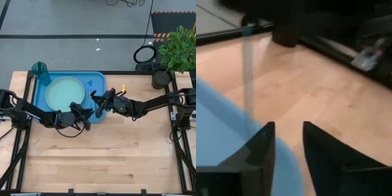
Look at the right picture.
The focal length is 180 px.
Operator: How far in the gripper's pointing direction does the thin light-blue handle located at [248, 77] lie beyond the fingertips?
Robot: About 24.9 centimetres.
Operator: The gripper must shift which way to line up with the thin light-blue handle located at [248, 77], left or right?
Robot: Left.
